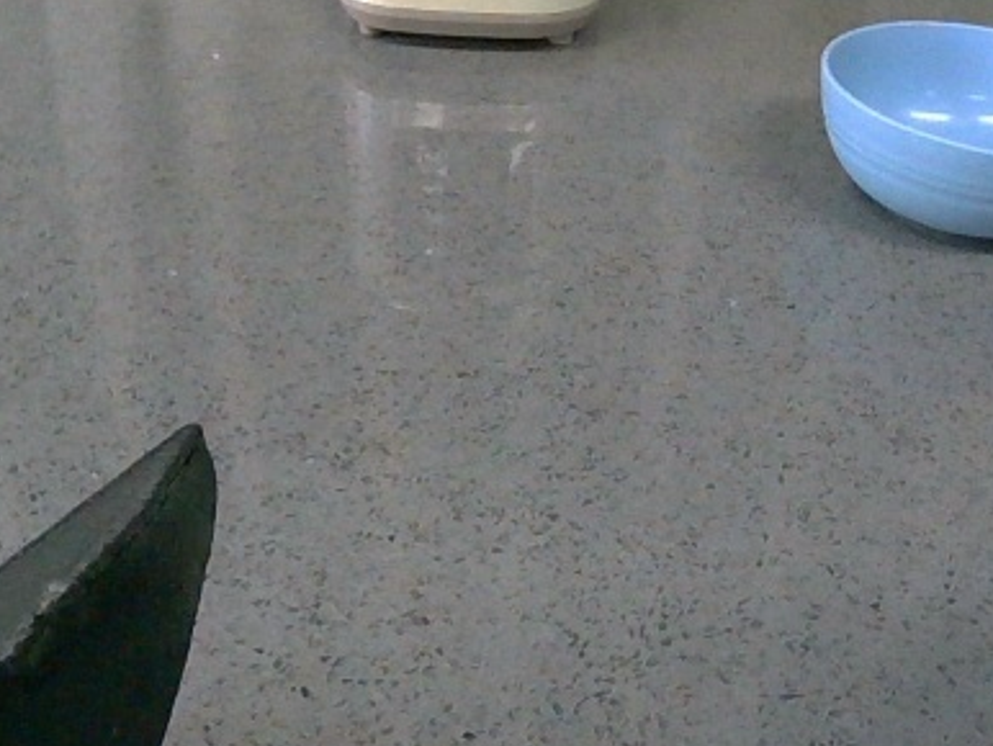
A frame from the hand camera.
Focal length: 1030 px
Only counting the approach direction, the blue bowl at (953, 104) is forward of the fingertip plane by 37.1cm.
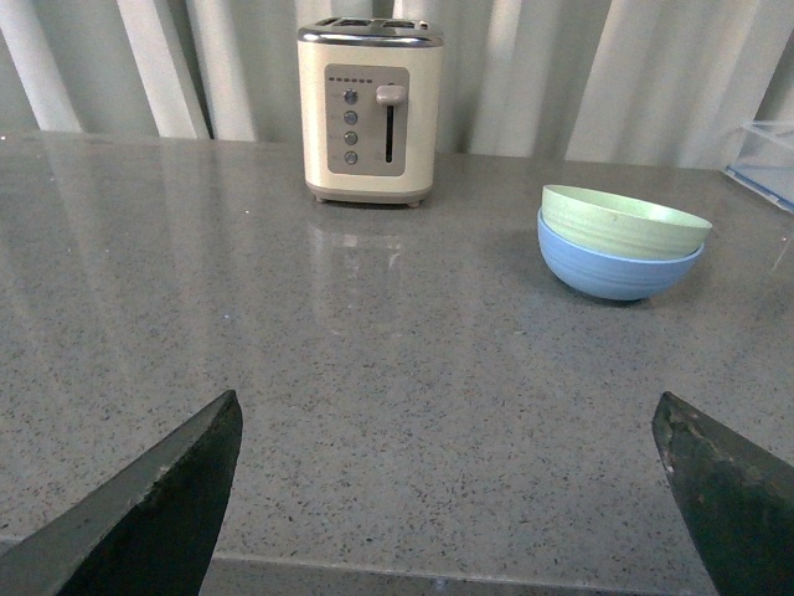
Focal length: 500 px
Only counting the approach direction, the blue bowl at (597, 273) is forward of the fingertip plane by 26.4cm.
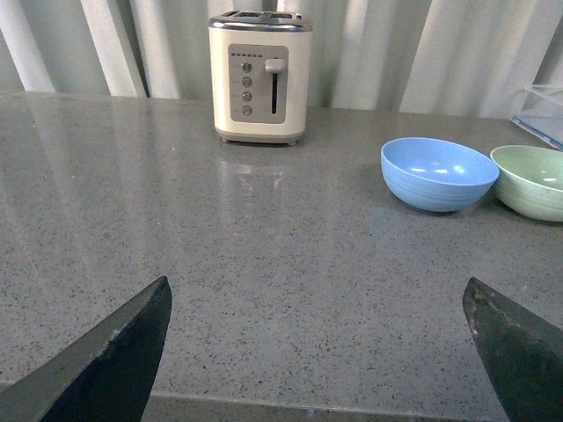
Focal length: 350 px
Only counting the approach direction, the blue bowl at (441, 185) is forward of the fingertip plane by 25.2cm.
